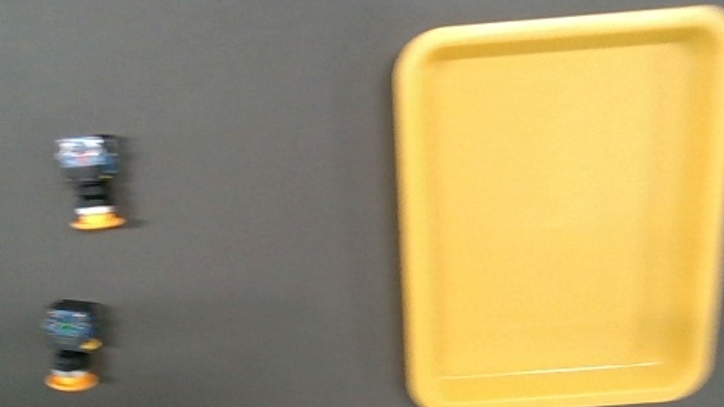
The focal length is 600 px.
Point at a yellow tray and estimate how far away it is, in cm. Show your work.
Pixel: (565, 143)
Edges: (567, 18), (584, 406)
Size in pixels = sqrt((584 - 567)^2 + (406 - 18)^2) = 388 px
Actual size: about 33.4 cm
Distance from the camera = focal length * actual size / size in pixels = 600 * 33.4 / 388 = 51.6 cm
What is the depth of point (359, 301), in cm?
53.9
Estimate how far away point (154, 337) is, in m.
0.553
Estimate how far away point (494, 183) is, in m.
0.506
